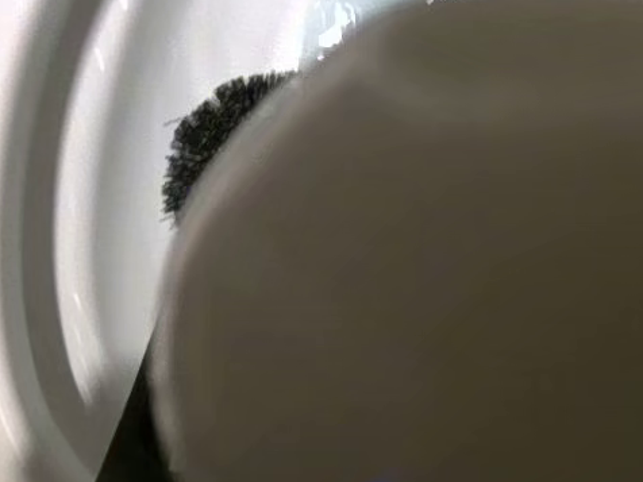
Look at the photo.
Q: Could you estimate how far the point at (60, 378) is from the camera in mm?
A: 373
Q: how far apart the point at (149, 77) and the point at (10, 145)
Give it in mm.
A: 89
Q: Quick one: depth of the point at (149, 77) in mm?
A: 389
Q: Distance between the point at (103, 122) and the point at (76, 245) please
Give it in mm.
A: 56
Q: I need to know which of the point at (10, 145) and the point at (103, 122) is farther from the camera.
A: point at (103, 122)
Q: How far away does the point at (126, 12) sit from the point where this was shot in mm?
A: 358
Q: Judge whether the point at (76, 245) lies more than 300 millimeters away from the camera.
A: Yes
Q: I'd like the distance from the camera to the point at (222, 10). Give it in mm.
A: 407
